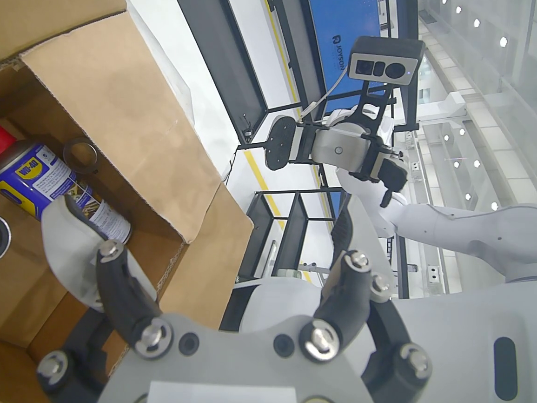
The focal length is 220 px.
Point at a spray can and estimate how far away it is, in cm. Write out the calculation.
Location: (25, 172)
Edge pixels: (29, 213), (66, 165)
Size in the image = sqrt((66 - 29)**2 + (213 - 165)**2) = 61 px
Real size ~ 6.2 cm
Depth = focal length * real size / size in the image = 220 * 6.2 / 61 = 22.4 cm
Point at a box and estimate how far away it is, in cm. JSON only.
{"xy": [89, 76], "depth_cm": 17.6}
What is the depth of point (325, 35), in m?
2.37
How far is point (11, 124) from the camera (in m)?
0.24
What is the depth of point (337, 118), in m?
0.32
